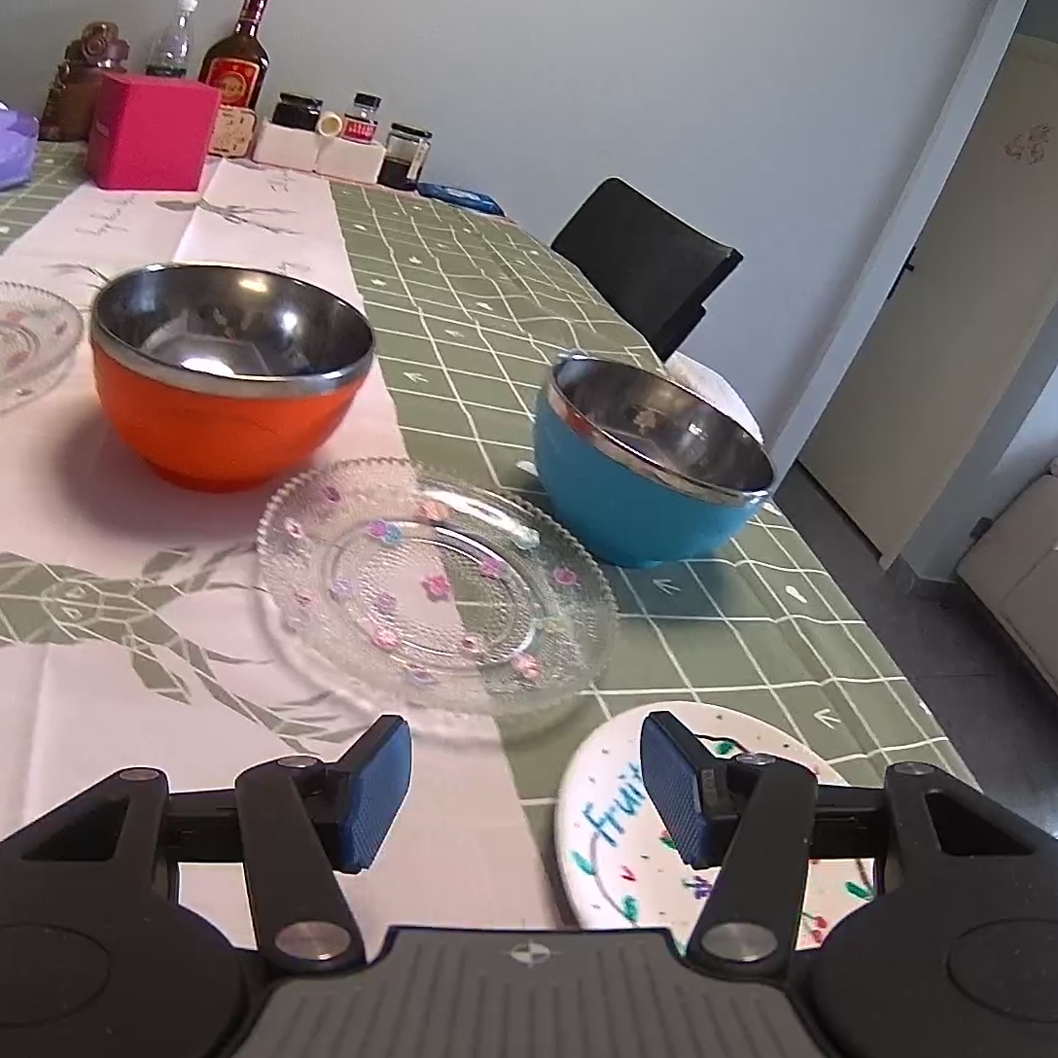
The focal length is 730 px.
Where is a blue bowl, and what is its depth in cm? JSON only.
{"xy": [647, 472], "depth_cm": 31.2}
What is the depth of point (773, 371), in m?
1.524
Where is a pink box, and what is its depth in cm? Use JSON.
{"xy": [149, 137], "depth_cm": 58.5}
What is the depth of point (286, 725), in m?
0.221
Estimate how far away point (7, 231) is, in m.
0.439
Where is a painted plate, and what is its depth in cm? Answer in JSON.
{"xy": [624, 875], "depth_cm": 21.4}
